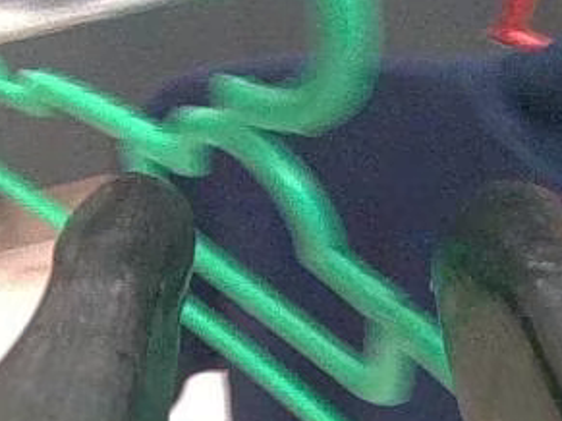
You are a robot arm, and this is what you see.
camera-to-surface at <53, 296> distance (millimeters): 72
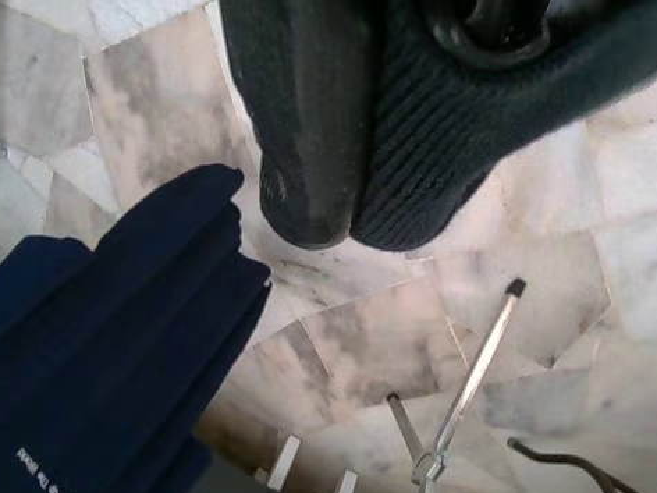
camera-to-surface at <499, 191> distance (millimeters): 857
